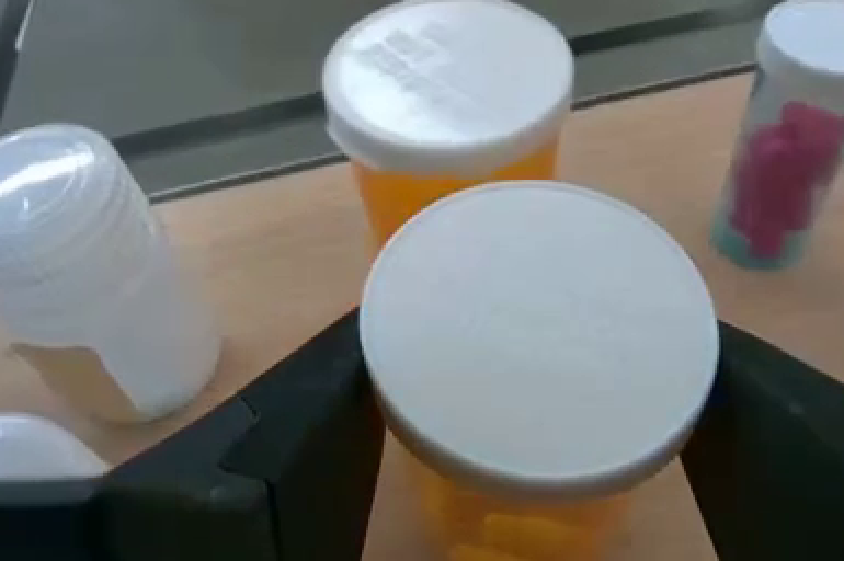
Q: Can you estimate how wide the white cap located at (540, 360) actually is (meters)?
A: 0.044
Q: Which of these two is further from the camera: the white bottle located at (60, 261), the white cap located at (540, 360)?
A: white bottle
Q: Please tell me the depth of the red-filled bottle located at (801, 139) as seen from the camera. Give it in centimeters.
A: 14.2
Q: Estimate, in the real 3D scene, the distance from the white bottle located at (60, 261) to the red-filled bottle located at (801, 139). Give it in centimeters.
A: 14.0
